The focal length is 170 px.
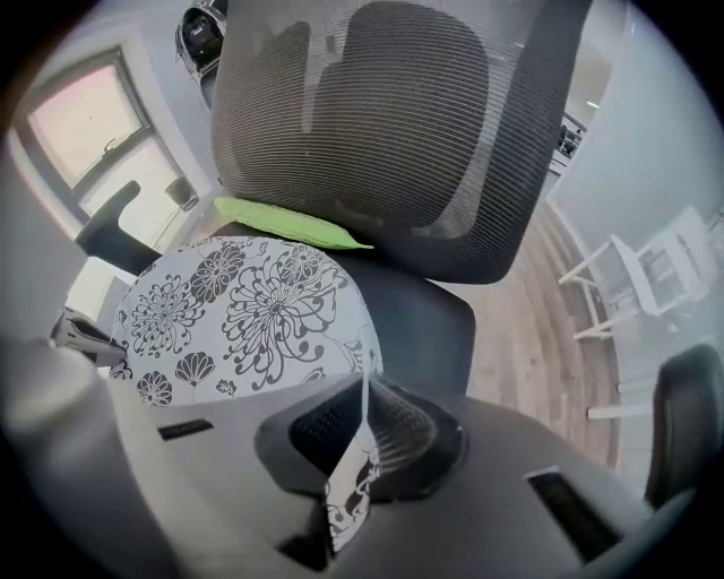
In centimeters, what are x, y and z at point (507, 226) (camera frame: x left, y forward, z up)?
(-12.7, 12.3, 5.9)

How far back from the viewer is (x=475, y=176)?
0.375ft

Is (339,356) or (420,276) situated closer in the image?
(339,356)

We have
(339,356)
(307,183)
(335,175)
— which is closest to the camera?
(339,356)

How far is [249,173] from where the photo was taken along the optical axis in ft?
0.678

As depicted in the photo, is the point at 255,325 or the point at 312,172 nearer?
the point at 255,325

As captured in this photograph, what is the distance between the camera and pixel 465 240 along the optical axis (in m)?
0.159

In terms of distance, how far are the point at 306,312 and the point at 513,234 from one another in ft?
0.667

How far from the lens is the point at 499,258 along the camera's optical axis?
0.149 metres

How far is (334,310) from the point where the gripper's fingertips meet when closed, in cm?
5.7

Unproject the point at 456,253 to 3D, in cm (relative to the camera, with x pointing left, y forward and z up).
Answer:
(-10.1, 17.7, 4.3)

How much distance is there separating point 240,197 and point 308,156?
190 mm

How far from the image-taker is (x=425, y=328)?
0.586ft

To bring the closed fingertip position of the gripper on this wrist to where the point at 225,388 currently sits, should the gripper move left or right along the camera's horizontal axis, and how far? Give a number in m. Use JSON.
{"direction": "left", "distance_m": 0.138}

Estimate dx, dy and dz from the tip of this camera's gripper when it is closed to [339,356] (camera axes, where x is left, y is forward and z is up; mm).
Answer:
(13, 22, 2)

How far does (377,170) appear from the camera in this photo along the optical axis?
15.5 cm

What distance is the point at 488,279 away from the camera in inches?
7.12

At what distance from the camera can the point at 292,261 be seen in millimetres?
182

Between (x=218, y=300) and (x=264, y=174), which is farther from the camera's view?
(x=264, y=174)

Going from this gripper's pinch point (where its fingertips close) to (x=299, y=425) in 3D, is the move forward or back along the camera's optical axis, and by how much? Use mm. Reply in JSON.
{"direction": "back", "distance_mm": 54}

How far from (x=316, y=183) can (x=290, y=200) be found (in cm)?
6.6

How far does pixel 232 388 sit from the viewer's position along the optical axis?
0.134 m

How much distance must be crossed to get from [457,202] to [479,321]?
2.193 feet

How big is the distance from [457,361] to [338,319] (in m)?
0.129

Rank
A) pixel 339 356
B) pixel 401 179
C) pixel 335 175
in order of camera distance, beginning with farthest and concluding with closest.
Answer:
pixel 335 175
pixel 401 179
pixel 339 356

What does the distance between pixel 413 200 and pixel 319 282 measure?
0.413ft

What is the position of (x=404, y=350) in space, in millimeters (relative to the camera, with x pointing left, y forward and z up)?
(-39, 165, -59)
